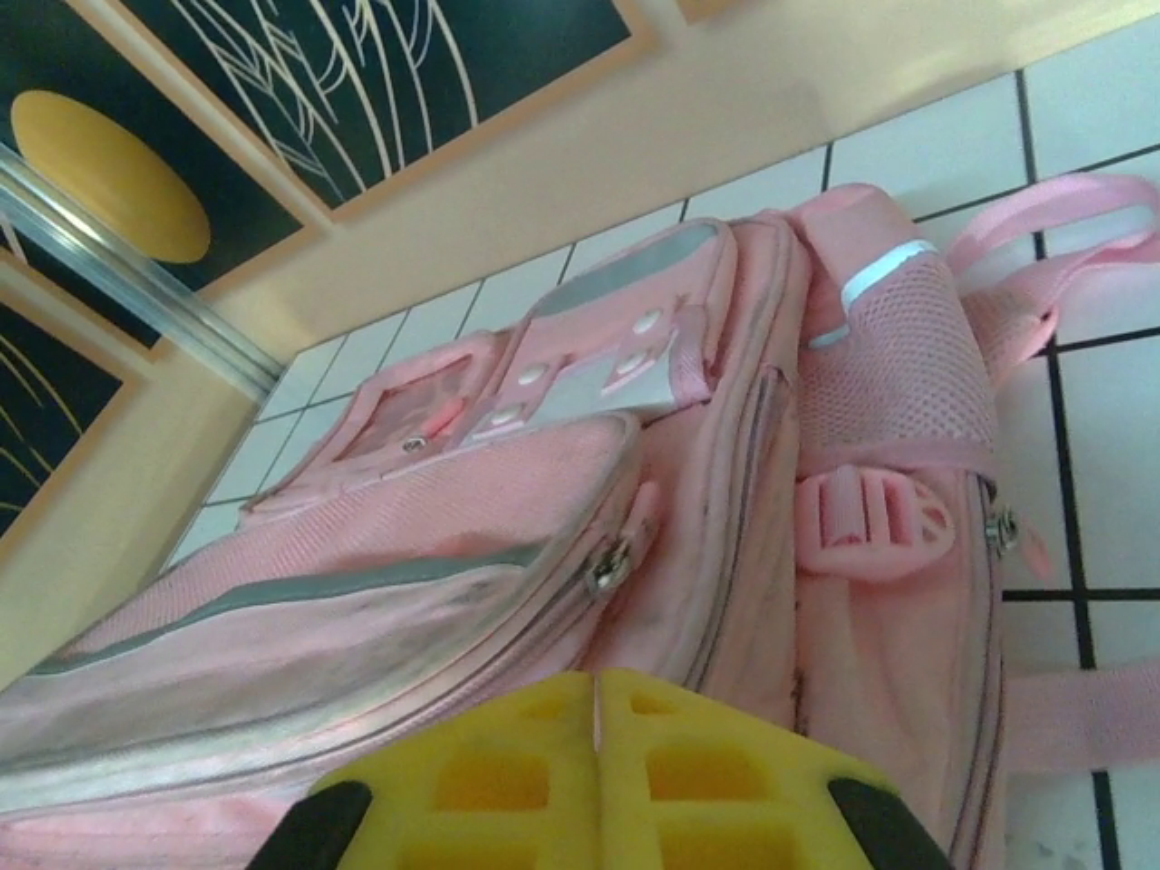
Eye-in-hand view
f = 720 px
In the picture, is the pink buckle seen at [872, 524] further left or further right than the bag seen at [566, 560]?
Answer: right
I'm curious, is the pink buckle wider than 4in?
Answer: no
